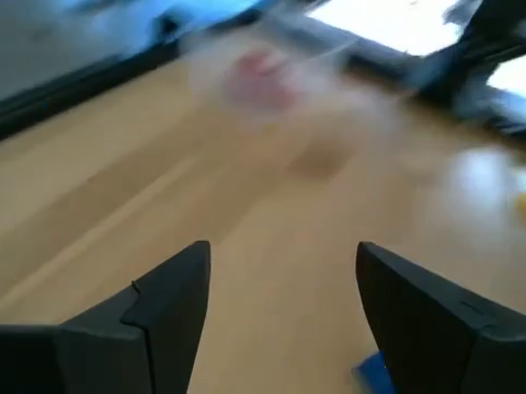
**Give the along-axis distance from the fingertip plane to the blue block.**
Something like 11.2 cm.

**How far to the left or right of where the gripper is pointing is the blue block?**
Around 8.5 cm to the right.

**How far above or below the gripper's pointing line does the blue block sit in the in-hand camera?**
Jog 16.3 cm down.

